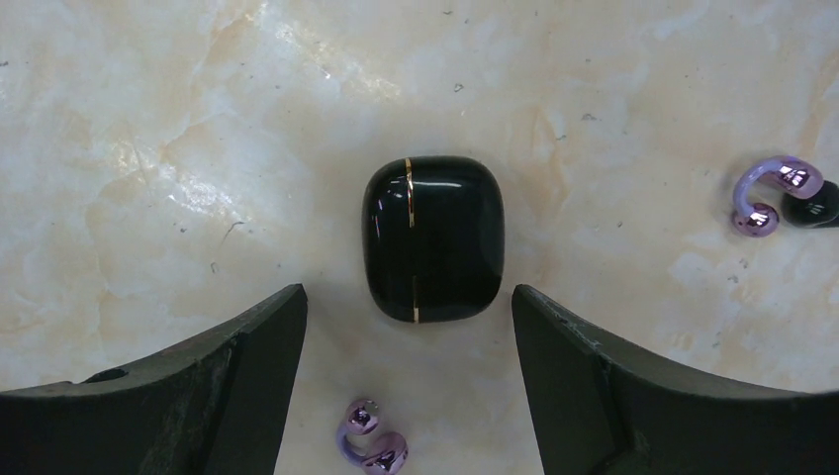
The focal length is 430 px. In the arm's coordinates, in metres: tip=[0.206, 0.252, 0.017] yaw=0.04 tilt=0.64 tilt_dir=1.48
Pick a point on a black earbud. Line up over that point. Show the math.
Black earbud: pixel (815, 204)
Going straight down, the gripper lands at: (408, 299)
Gap right in the picture ≈ 0.143 m
Gap up in the picture ≈ 0.034 m
Picture right, in the arm's axes = (cos(yaw), sin(yaw)) = (cos(0.04), sin(0.04)) = (0.999, 0.040)
Picture up, in the arm's axes = (-sin(yaw), cos(yaw)) = (-0.040, 0.999)
Move = gap right × picture right + gap up × picture up = 0.143 × (0.999, 0.040) + 0.034 × (-0.040, 0.999) = (0.141, 0.040) m
Target = tip + move = (0.206, 0.252) + (0.141, 0.040) = (0.347, 0.292) m
Distance to move = √(0.141² + 0.040²) = 0.147 m
Lined up before the move (within 0.02 m)? 0.147 ≥ 0.02, so no
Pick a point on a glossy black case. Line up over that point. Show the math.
Glossy black case: pixel (433, 237)
Going straight down, the gripper lands at: (408, 299)
Gap right in the picture ≈ 0.006 m
Gap up in the picture ≈ 0.026 m
Picture right, in the arm's axes = (cos(yaw), sin(yaw)) = (cos(0.04), sin(0.04)) = (0.999, 0.040)
Picture up, in the arm's axes = (-sin(yaw), cos(yaw)) = (-0.040, 0.999)
Move = gap right × picture right + gap up × picture up = 0.006 × (0.999, 0.040) + 0.026 × (-0.040, 0.999) = (0.005, 0.026) m
Target = tip + move = (0.206, 0.252) + (0.005, 0.026) = (0.211, 0.278) m
Distance to move = √(0.005² + 0.026²) = 0.026 m
Lined up before the move (within 0.02 m)? 0.026 ≥ 0.02, so no
